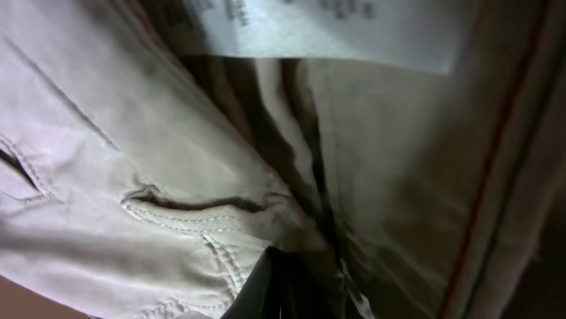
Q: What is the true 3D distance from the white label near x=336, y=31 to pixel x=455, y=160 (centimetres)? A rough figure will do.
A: 4 centimetres
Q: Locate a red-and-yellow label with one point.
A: can't see any red-and-yellow label
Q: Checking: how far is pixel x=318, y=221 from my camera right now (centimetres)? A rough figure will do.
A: 8 centimetres
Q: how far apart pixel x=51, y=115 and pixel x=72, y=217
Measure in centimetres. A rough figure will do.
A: 4 centimetres
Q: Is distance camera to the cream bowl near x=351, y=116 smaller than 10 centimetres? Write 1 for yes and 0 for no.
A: no cream bowl in view
